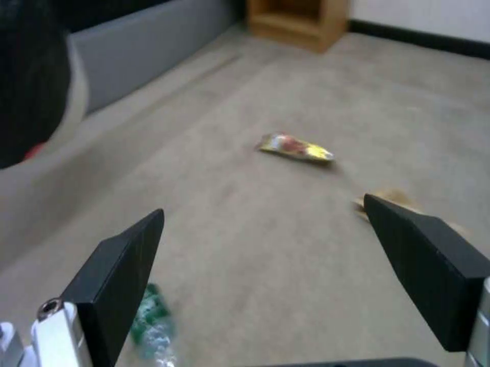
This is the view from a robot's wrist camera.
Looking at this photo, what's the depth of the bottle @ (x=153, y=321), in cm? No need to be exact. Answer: 34cm
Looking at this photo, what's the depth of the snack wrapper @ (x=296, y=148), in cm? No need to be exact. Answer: 64cm
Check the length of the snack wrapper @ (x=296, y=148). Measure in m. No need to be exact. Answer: 0.19m
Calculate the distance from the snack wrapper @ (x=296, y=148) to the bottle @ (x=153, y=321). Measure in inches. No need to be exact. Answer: 18in
